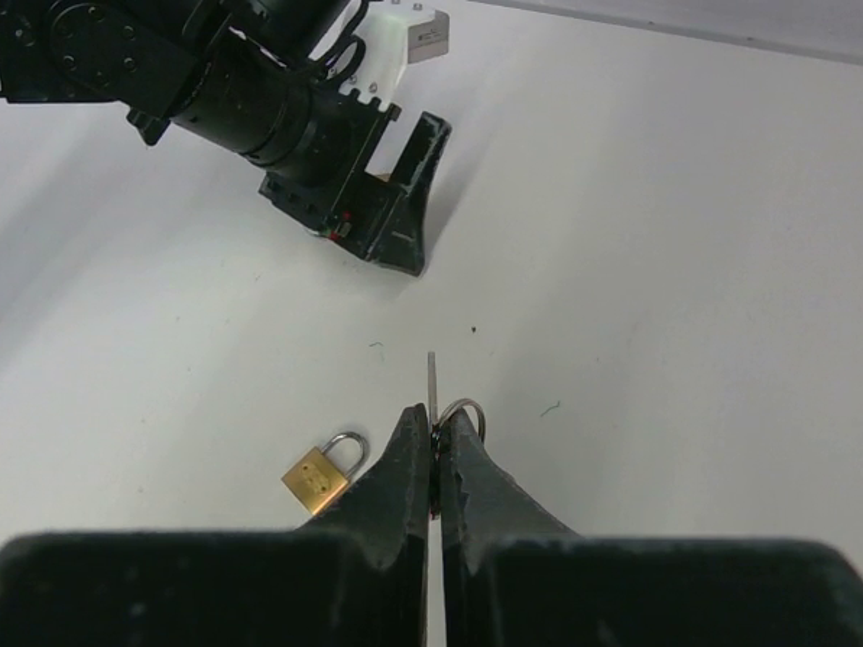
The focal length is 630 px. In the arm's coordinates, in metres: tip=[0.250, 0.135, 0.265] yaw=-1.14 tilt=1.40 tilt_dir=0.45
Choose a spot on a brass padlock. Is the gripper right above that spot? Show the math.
Brass padlock: pixel (317, 483)
Where the gripper would land: (502, 585)
Offset right in the image ≈ -0.117 m
Offset up in the image ≈ 0.065 m
Image right, in the arm's axes = (cos(yaw), sin(yaw)) = (cos(-1.14), sin(-1.14)) = (0.418, -0.909)
Image up, in the arm's axes = (-sin(yaw), cos(yaw)) = (0.909, 0.418)
Move = offset right × image right + offset up × image up = -0.117 × (0.418, -0.909) + 0.065 × (0.909, 0.418) = (0.010, 0.134) m
New position = tip + move = (0.250, 0.135) + (0.010, 0.134) = (0.260, 0.269) m
Distance to move = √(0.010² + 0.134²) = 0.134 m
Lined up (within 0.02 m)? 0.134 ≥ 0.02, so no
